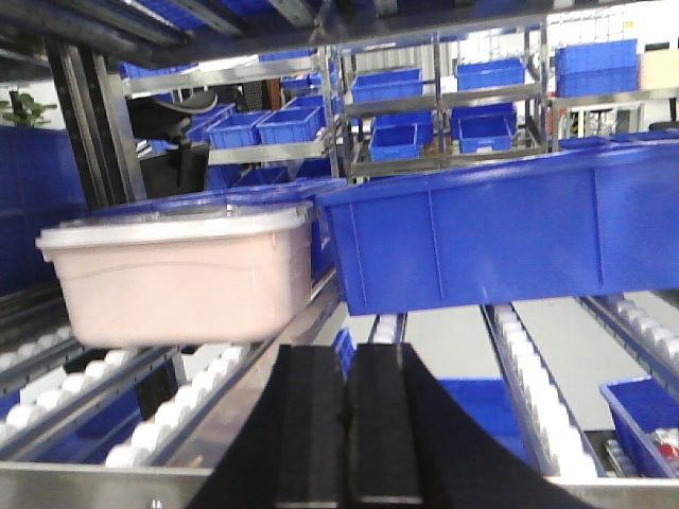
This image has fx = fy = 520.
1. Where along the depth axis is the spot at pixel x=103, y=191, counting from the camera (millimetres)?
It's roughly 1022mm from the lens.
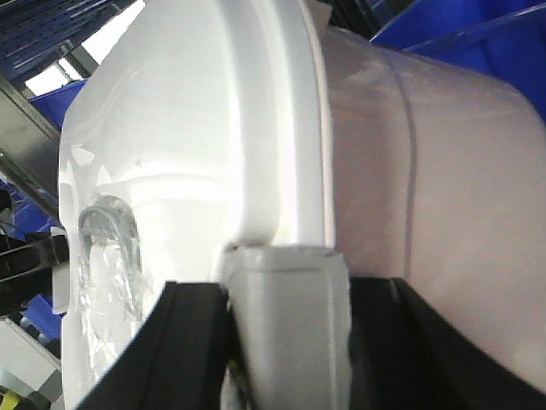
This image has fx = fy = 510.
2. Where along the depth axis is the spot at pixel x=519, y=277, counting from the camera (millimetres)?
It's roughly 154mm from the lens.
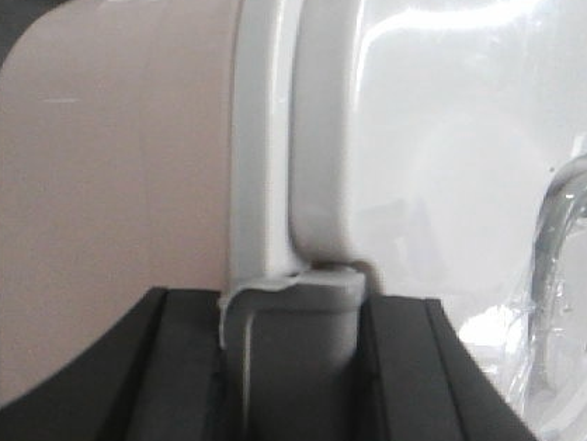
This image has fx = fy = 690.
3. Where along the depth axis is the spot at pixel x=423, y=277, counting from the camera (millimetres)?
It's roughly 148mm from the lens.
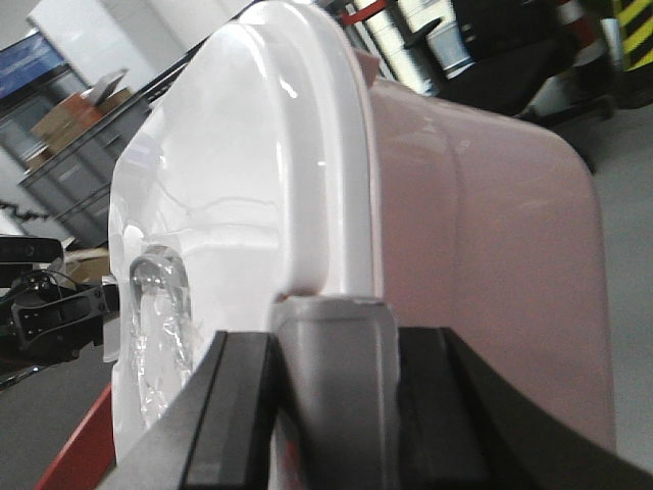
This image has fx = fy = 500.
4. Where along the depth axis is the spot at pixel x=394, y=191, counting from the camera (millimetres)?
It's roughly 131mm from the lens.
